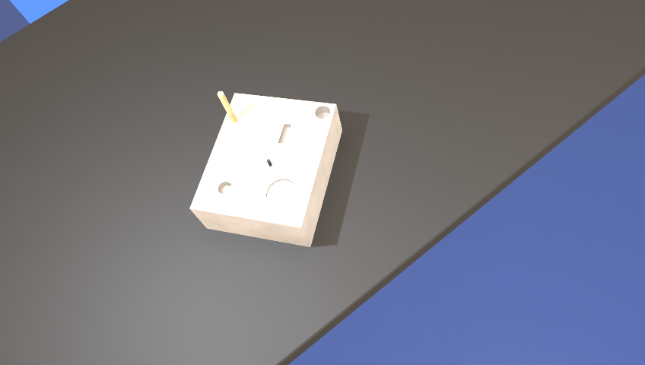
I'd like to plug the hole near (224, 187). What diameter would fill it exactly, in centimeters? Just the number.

1.9

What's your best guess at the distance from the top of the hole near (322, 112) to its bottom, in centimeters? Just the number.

1.5

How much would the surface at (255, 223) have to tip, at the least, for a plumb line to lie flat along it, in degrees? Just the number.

0

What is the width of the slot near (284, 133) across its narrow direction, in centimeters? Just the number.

1.1

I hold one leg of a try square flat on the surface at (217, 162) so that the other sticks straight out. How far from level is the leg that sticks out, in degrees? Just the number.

90

